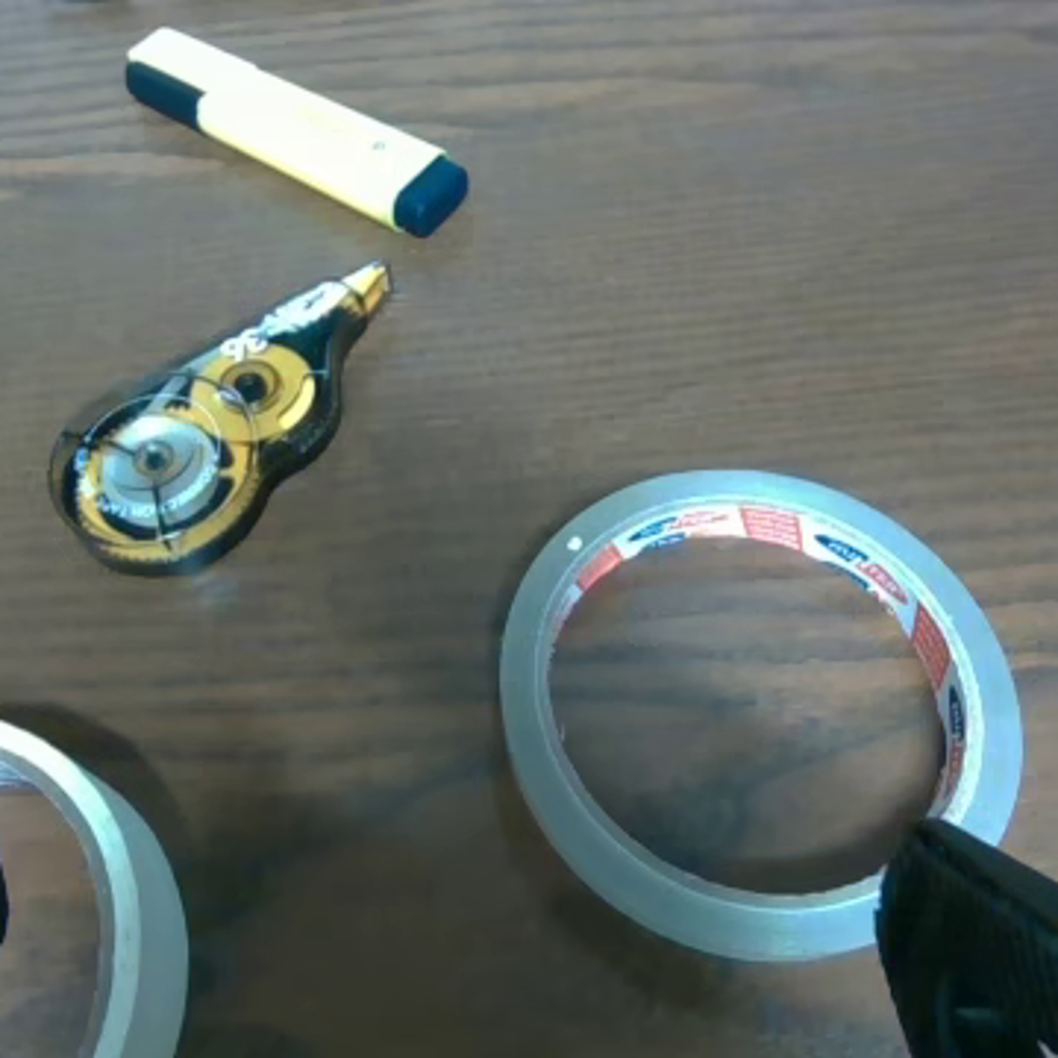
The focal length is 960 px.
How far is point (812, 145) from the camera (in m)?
0.264
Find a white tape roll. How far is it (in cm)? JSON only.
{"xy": [139, 906], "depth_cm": 15.6}
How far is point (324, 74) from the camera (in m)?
0.298
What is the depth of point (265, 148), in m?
0.269
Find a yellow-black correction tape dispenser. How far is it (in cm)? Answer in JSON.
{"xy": [195, 442], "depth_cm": 21.6}
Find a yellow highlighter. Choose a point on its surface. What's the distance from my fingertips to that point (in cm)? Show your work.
Where the fingertips would meet: at (422, 867), depth ≈ 9.5 cm
Yellow highlighter: at (295, 133), depth ≈ 26.5 cm
Ahead = object depth - fingertip depth = 26.5 - 9.5 = 17.0 cm
Right of the fingertips ≈ -3.7 cm
Down from the fingertips ≈ -14.4 cm
Straight-line distance = sqrt(ahead^2 + right^2 + down^2) = sqrt(17.0^2 + (-3.7)^2 + (-14.4)^2) = 22.6 cm
